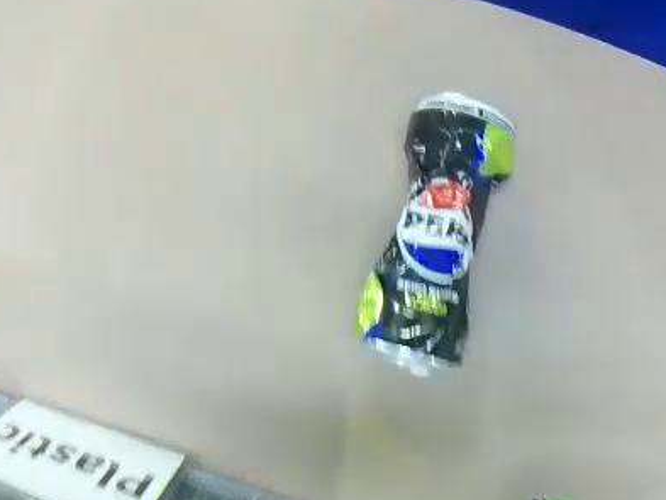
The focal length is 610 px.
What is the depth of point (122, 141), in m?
0.331
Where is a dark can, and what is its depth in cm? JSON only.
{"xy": [436, 233], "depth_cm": 28.2}
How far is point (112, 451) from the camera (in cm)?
31.5
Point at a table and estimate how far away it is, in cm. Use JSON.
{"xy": [70, 178], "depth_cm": 33.3}
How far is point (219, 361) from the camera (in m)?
0.333
